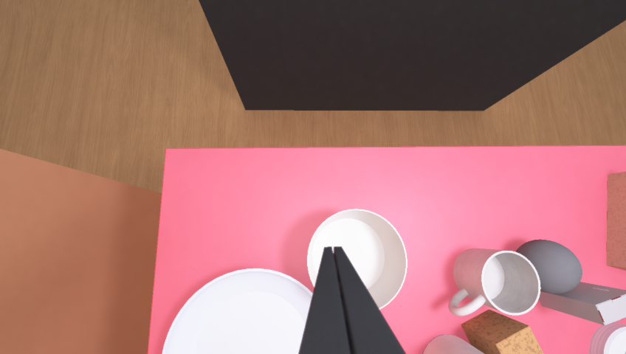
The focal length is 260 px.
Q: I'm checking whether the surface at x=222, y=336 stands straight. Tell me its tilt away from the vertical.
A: 90 degrees.
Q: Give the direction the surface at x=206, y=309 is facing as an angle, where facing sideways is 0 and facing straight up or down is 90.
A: 62 degrees.
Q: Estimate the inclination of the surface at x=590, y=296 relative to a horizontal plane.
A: 90 degrees.
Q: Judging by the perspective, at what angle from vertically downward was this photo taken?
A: 12 degrees.
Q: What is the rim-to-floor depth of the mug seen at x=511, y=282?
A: 5.1 centimetres.
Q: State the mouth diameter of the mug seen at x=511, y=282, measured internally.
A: 6.8 centimetres.
